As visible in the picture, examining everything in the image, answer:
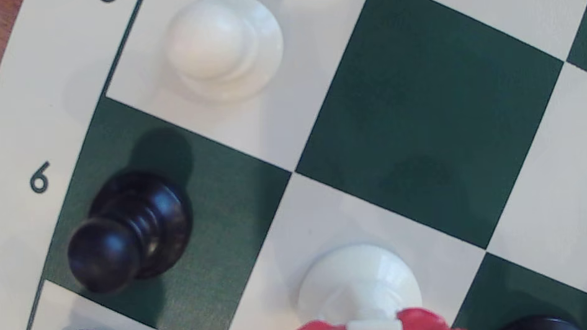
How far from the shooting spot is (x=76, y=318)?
0.138 metres

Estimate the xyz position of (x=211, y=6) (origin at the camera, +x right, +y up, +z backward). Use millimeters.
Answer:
(-11, 22, -104)

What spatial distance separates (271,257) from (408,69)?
4.1 centimetres

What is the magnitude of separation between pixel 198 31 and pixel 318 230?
0.047m

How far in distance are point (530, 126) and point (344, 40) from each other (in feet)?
0.119

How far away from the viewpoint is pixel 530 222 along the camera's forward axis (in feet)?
0.435

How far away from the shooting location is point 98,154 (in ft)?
0.440

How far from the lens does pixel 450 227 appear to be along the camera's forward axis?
0.437ft

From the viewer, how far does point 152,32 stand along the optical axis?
0.131 m

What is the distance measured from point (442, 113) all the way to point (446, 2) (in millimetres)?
20

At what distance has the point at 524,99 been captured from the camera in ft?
0.426

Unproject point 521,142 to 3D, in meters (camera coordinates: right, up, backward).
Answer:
(0.040, 0.004, -0.131)

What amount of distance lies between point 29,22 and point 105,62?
1.7 centimetres

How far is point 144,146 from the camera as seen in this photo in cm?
13.4

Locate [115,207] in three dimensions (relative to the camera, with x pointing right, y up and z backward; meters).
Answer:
(-0.029, -0.007, -0.123)

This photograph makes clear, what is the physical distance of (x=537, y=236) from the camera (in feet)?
0.436

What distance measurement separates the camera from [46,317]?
5.46 inches

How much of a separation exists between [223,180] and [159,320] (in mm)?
29
